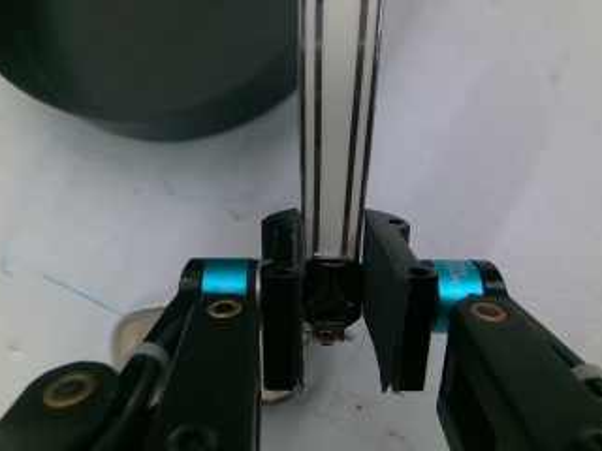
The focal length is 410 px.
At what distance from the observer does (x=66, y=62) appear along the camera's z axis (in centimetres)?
16.8

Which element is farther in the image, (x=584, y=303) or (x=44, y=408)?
(x=584, y=303)

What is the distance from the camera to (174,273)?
0.159 metres

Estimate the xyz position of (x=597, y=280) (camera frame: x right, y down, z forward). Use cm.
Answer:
(10.1, 1.9, 14.1)

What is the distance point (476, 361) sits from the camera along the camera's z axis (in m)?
0.061

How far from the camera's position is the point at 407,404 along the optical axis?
14.6cm

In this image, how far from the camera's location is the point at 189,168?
6.34 inches

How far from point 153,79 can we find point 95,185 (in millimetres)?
49

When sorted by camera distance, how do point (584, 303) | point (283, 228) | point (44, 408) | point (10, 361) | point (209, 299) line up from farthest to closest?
point (10, 361)
point (584, 303)
point (283, 228)
point (209, 299)
point (44, 408)

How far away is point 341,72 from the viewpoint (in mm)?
75

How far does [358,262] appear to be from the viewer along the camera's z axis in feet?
0.304

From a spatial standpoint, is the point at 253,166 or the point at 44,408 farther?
the point at 253,166

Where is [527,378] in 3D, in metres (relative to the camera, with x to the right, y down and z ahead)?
(0.030, 0.020, 0.054)

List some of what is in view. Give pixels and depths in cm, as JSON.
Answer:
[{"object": "tray", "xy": [138, 64], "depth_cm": 16.4}, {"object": "metal strip", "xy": [341, 132], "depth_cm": 8.1}]

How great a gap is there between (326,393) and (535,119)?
12.4 cm

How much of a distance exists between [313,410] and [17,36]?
18.9cm

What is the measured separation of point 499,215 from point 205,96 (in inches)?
4.67

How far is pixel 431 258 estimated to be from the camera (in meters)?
0.148
